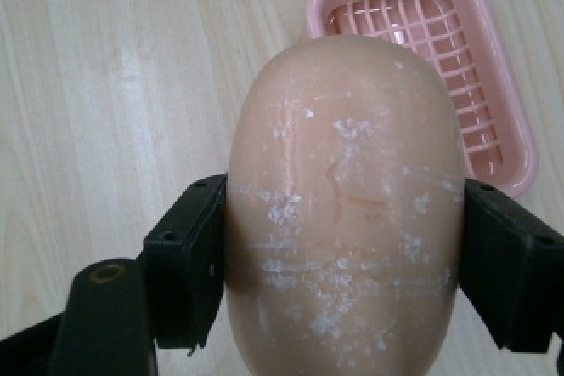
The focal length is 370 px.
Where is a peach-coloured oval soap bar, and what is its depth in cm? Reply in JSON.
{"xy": [345, 181], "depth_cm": 7.2}
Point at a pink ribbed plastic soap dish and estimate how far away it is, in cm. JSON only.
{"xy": [418, 7], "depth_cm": 18.1}
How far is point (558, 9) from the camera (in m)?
0.20
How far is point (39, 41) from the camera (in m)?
0.20
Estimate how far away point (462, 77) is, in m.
0.18
